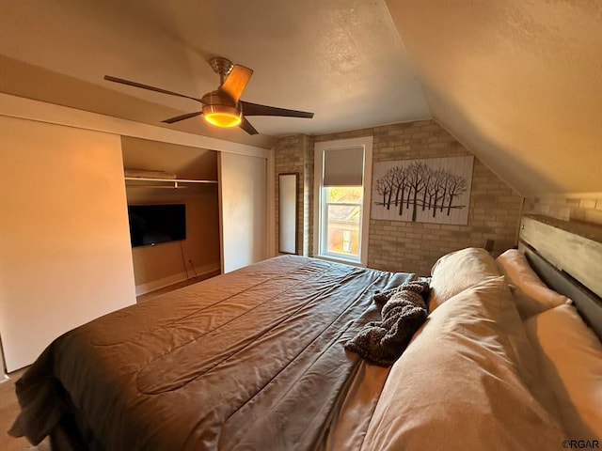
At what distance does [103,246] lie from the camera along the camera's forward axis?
262 cm

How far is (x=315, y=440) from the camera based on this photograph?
76 centimetres

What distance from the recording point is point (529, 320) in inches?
41.2

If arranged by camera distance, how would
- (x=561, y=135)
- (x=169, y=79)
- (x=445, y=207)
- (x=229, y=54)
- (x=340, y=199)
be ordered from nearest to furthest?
(x=561, y=135) < (x=229, y=54) < (x=169, y=79) < (x=445, y=207) < (x=340, y=199)

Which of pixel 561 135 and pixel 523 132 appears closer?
pixel 561 135

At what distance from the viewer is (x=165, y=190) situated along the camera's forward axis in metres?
3.76

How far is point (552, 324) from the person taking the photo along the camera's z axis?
3.00 ft

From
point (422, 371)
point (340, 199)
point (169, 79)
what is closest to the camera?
point (422, 371)

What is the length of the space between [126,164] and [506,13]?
3.83 m

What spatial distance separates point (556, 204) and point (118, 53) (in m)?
3.18

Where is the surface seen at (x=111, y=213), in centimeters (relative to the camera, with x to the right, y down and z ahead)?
(-203, -13, 264)

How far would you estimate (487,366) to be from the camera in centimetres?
67

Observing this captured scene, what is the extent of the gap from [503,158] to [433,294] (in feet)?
4.78

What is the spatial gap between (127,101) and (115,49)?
36.4 inches

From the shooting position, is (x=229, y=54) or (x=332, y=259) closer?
(x=229, y=54)

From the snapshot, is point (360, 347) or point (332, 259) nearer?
point (360, 347)

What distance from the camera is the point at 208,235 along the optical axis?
4.56 metres

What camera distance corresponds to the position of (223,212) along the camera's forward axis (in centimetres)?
377

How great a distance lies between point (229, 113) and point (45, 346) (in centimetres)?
270

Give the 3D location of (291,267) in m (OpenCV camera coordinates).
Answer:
(-0.10, 0.41, 2.40)

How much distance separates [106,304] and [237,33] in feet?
9.53

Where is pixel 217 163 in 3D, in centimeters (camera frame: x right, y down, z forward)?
(-127, -95, 377)

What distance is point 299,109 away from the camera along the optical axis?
8.88 feet
